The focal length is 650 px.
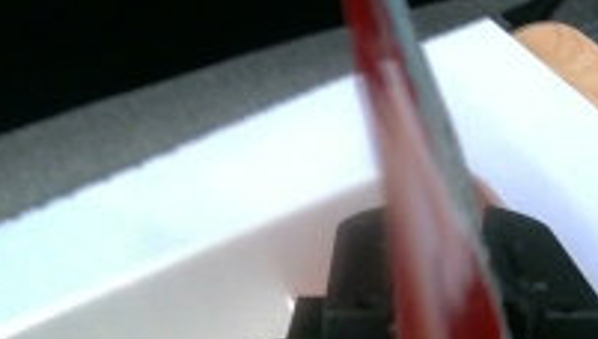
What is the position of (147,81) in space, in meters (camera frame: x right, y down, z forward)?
(-0.309, -0.178, 1.416)

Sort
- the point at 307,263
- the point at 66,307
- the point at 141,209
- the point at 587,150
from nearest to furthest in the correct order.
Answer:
the point at 66,307, the point at 307,263, the point at 587,150, the point at 141,209

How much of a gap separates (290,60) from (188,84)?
0.758ft

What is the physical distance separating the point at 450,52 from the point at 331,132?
3.62 inches

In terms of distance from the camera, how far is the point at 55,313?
19.5 centimetres

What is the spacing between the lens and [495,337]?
0.077 metres

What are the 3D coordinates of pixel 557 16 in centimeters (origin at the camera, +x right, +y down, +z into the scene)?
(57.4, -33.8, 140.8)

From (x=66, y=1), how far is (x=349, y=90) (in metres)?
1.009

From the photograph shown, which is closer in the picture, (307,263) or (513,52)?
(307,263)

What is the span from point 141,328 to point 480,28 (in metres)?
0.282

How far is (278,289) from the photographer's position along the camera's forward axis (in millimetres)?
221

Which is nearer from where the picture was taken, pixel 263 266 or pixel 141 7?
pixel 263 266

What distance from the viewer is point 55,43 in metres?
1.298

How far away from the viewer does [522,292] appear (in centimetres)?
7.9

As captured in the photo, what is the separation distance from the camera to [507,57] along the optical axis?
0.373 meters

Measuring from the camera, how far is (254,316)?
22.6 centimetres

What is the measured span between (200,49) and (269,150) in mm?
1087

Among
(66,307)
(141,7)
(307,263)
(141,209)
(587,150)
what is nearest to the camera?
(66,307)

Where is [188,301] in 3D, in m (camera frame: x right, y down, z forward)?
(-0.035, 0.043, 0.210)

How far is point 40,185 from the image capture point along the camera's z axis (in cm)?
138.3

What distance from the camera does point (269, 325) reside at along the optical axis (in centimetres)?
23.2

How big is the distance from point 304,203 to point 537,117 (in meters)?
0.187

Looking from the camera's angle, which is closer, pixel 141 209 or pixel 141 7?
pixel 141 209
